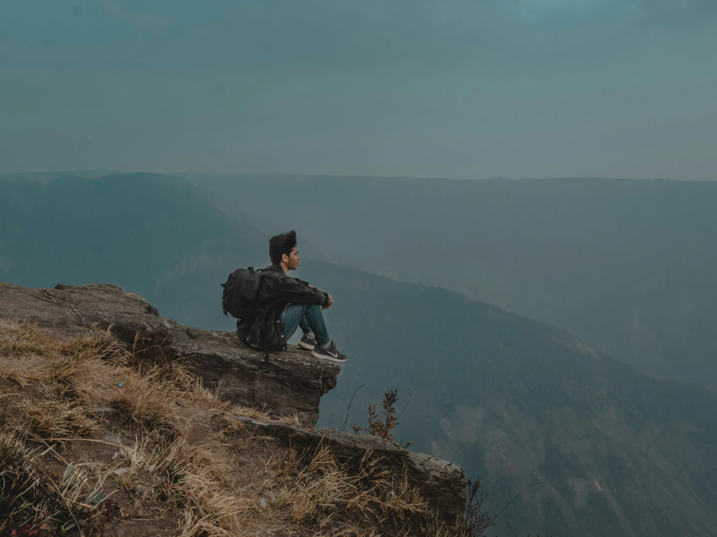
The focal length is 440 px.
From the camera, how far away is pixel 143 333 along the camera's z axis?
640 centimetres

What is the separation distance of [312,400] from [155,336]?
2.60m

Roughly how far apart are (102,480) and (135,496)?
261 mm

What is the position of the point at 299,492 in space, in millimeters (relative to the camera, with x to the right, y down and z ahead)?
(-555, 2094, 4091)

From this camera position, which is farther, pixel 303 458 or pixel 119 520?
pixel 303 458

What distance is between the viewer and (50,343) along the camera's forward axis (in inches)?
208

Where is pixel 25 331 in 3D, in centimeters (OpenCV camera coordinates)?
(-409, 78, 544)

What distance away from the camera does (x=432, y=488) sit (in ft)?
15.8

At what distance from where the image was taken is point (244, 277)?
664cm

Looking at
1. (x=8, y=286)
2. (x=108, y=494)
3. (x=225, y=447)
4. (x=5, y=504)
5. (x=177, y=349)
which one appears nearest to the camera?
(x=5, y=504)

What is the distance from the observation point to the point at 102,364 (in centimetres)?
529

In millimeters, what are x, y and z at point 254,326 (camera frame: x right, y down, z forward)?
(-1673, 935, 7034)

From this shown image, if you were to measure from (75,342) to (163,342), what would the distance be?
114 centimetres

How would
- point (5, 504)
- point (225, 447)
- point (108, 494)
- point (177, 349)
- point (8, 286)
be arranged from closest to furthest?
1. point (5, 504)
2. point (108, 494)
3. point (225, 447)
4. point (177, 349)
5. point (8, 286)

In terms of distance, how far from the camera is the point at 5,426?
10.4 ft

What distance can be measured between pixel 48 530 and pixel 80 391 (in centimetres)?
184

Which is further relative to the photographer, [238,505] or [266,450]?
[266,450]

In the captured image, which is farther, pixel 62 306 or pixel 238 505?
pixel 62 306

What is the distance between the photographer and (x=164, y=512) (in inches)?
126

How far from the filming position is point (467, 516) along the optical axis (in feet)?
17.1

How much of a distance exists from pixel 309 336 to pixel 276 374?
93cm

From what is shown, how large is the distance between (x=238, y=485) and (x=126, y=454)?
1.02 meters

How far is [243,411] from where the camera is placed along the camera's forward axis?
5745mm
